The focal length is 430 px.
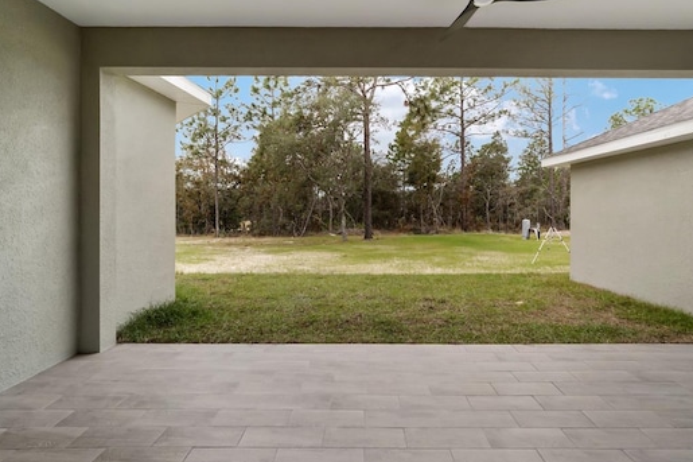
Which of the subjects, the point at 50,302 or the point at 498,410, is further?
the point at 50,302

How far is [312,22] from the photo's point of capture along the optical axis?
326 cm

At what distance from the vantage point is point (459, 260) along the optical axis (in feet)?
26.6

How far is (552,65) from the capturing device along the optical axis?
3.28 meters

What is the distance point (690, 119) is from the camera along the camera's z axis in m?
4.28

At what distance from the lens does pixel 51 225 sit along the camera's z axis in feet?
10.7

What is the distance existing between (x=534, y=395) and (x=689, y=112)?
159 inches

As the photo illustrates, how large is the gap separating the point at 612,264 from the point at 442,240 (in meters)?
3.12

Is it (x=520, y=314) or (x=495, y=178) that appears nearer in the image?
(x=520, y=314)

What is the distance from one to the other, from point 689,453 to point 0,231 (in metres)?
4.02

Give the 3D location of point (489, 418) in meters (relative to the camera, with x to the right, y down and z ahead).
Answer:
(0.80, 1.04, 2.44)

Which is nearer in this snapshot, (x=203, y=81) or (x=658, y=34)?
(x=658, y=34)

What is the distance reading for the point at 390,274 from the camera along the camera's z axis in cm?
745

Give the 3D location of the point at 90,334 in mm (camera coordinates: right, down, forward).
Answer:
(-2038, 821, 3628)

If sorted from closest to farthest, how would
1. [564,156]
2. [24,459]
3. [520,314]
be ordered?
[24,459] < [520,314] < [564,156]

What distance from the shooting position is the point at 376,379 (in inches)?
120

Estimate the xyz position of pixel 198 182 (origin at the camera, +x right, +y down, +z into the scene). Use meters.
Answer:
(-3.05, -1.01, 9.09)

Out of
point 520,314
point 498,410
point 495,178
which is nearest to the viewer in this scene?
point 498,410

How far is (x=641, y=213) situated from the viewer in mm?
5589

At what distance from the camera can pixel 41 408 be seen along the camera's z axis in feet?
8.72

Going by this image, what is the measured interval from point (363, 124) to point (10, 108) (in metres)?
6.92

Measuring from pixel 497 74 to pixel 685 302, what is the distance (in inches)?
145

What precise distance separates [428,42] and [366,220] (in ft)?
18.7
